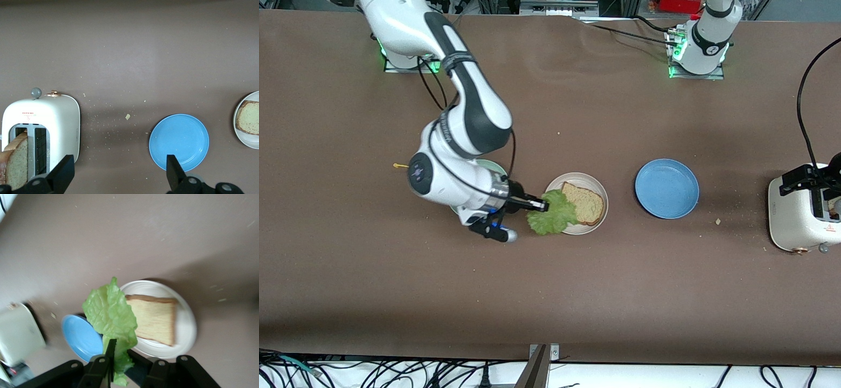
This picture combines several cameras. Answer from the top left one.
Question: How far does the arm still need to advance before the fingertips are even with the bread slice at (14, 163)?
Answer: approx. 5.4 in

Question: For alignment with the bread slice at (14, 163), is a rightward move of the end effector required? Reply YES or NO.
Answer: NO

